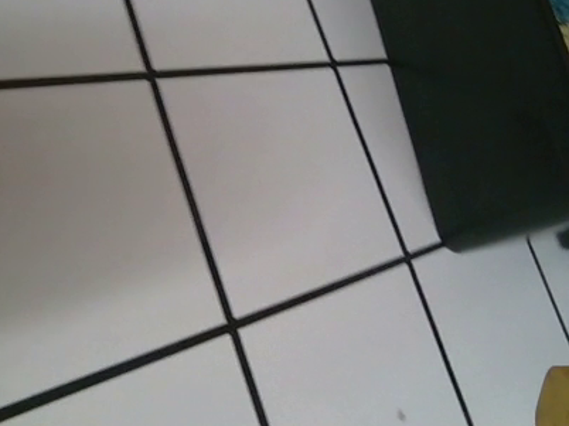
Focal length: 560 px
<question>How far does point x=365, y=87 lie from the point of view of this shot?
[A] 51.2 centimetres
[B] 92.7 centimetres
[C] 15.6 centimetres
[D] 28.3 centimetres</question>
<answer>[D] 28.3 centimetres</answer>
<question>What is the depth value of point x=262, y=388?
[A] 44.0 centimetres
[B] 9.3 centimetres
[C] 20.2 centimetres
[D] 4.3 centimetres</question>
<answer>[C] 20.2 centimetres</answer>
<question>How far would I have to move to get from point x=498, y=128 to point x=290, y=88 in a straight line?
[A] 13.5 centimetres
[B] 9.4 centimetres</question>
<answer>[B] 9.4 centimetres</answer>
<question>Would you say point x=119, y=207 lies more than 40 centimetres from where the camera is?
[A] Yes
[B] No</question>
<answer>[B] No</answer>
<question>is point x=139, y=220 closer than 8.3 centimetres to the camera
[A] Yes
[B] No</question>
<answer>[B] No</answer>
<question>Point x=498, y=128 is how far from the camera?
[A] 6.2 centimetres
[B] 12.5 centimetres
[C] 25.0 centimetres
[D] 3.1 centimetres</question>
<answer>[C] 25.0 centimetres</answer>
